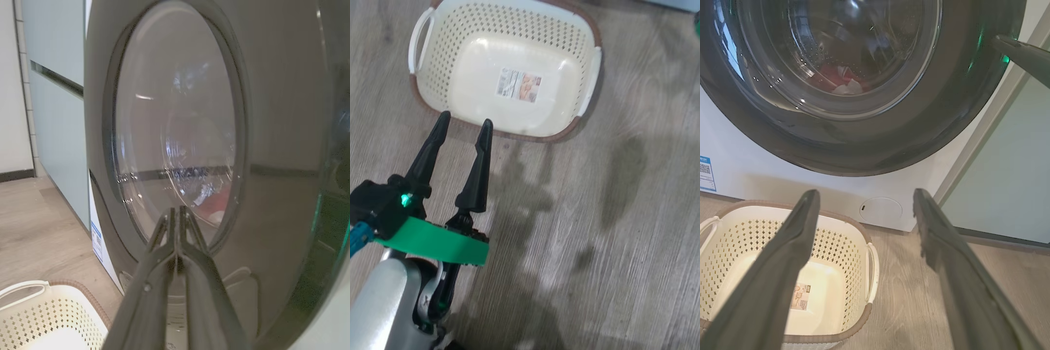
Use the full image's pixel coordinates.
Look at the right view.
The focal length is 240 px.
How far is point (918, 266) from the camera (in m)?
0.645
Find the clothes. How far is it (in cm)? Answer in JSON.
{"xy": [841, 80], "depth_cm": 43.2}
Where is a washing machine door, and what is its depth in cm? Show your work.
Position in the image: (952, 98)
Opposite edges: (703, 88), (994, 88)
Span in the image = 994 - 703 = 291 px
Physical span: about 48.0 cm
Depth = focal length * physical span / span in the image = 240 * 48.0 / 291 = 39.6 cm
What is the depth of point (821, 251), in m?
0.551
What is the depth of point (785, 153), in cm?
46.9
